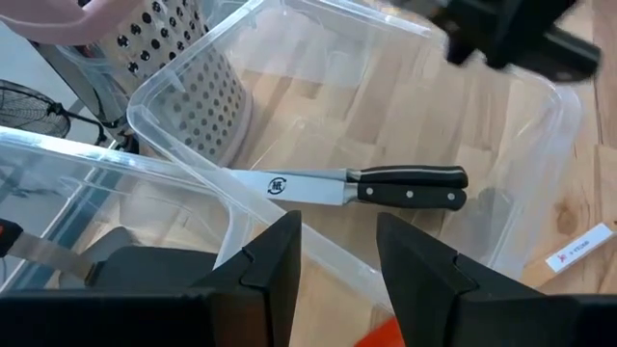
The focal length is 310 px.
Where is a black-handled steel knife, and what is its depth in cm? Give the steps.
Position in the image: (403, 186)
Edges: (347, 203), (348, 169)
Size in pixels = √((348 − 347)² + (203 − 169)²) = 34 px
Actual size ≈ 3.2 cm
Distance from the camera = focal length × actual size ÷ size in pixels = 310 × 3.2 ÷ 34 = 29.2 cm
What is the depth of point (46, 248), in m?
0.24
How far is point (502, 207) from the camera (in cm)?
31.6
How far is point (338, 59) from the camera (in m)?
0.44
